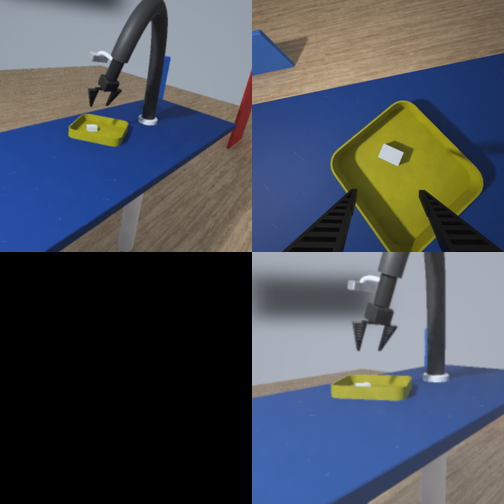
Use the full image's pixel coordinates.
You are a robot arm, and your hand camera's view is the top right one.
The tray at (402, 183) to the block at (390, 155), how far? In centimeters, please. 5.7 centimeters.
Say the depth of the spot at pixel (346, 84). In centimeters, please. 119.6 centimeters.
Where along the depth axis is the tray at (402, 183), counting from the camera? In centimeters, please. 25.0 centimeters.
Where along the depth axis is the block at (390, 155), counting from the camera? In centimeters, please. 24.5 centimeters.
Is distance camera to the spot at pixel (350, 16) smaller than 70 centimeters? No.
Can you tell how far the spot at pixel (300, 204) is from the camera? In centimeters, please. 25.6 centimeters.
